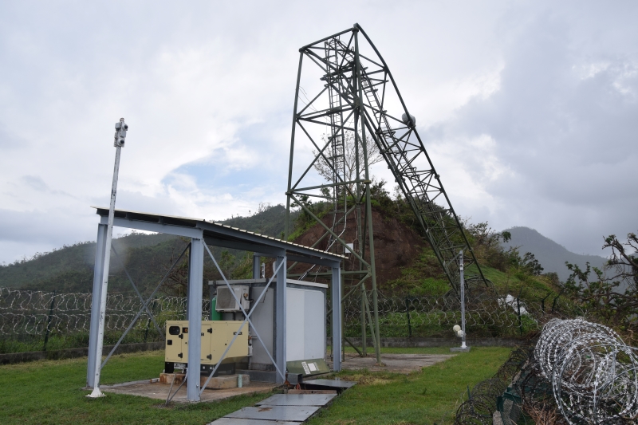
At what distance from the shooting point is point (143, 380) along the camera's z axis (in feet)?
38.3

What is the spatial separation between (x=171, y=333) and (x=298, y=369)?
333 centimetres

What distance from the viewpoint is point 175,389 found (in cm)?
1051

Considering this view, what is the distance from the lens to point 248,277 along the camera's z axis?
32781mm

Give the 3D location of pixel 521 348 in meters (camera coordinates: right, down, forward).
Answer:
(5.27, 3.55, 12.84)

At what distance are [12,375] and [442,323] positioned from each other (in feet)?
55.9

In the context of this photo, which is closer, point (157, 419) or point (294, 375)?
point (157, 419)

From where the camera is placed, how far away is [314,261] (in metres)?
14.8

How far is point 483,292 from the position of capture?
2519 cm

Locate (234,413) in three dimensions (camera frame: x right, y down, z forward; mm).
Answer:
(-1415, 3379, 8289)

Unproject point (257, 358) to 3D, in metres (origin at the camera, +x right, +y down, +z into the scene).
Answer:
(-1.48, 3.55, 11.98)

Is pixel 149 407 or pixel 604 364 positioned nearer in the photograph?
pixel 604 364

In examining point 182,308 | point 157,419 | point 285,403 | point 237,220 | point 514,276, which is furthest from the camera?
point 237,220

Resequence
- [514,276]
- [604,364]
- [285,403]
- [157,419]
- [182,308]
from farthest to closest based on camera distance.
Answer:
[514,276]
[182,308]
[285,403]
[157,419]
[604,364]

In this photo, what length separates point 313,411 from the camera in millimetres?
8383

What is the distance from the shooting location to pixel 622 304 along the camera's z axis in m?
12.0

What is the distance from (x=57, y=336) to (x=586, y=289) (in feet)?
61.4

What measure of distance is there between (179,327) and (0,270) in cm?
4387

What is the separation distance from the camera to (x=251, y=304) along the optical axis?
40.3ft

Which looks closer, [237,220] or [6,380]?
[6,380]

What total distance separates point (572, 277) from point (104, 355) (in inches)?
701

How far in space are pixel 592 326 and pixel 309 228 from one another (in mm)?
26418

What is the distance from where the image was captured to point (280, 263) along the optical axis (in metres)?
12.0
